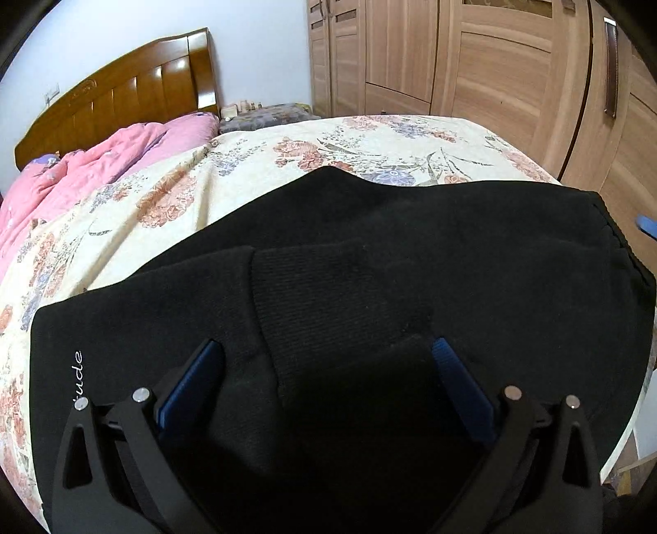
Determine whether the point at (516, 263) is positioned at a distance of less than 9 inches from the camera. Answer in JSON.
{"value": true}
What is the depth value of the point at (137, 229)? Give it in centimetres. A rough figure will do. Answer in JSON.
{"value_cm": 22}
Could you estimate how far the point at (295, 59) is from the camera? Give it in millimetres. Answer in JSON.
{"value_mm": 1209}
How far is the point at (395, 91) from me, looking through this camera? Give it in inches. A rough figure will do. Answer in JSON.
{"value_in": 26}
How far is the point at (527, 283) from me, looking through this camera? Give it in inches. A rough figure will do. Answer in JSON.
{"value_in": 5}
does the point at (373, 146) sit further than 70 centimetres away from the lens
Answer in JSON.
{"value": false}
